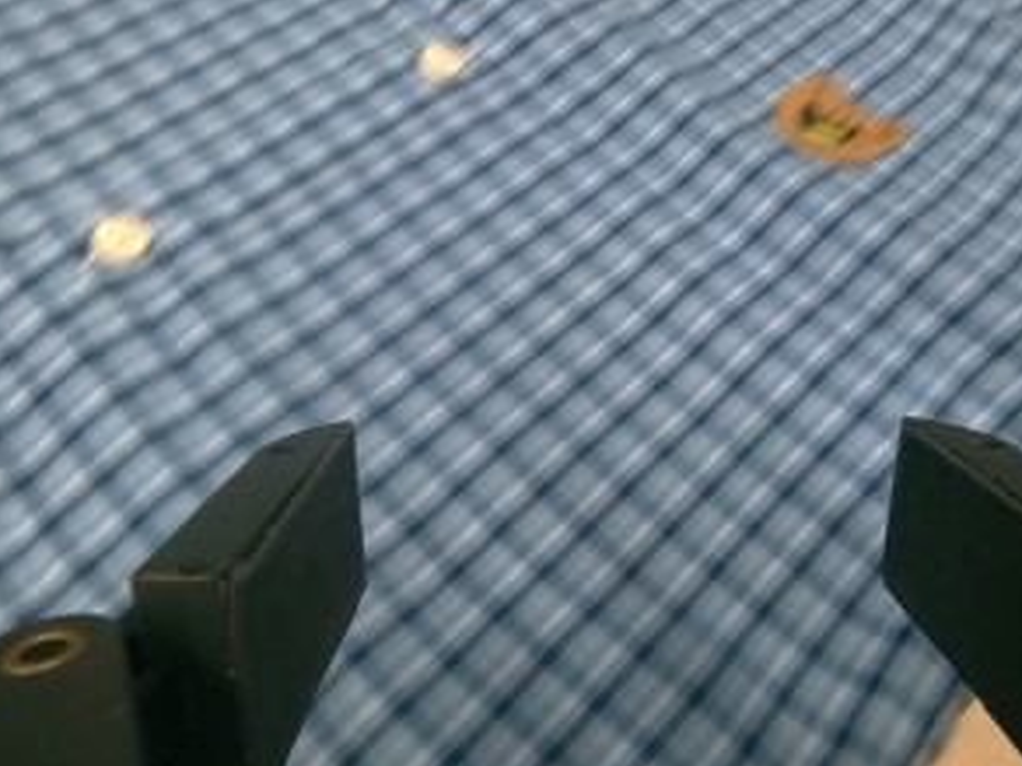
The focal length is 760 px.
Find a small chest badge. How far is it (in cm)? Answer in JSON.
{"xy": [834, 124], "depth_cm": 18.9}
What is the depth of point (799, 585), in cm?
13.8
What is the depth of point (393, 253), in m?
0.16
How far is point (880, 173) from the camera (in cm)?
18.4
